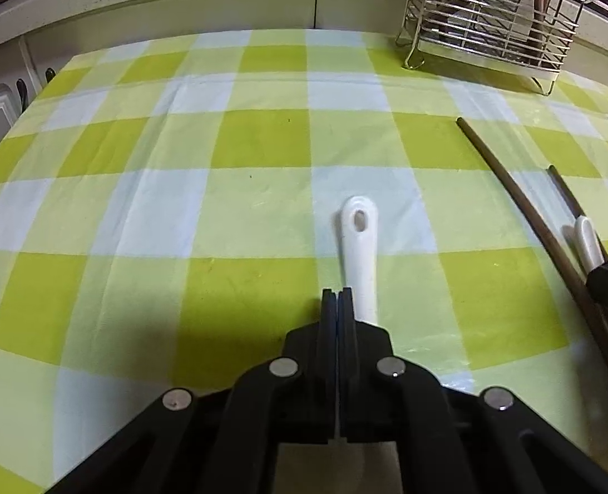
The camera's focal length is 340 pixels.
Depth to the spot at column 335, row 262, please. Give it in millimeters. Around 149 millimeters.
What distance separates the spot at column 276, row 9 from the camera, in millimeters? 290 millimeters.
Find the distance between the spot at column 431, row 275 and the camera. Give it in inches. Around 5.7 inches.
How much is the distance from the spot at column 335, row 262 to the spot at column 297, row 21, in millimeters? Straight line: 288 millimeters.
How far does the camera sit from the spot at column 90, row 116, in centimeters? The depth is 21.9 centimeters.
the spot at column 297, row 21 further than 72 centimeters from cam Nope
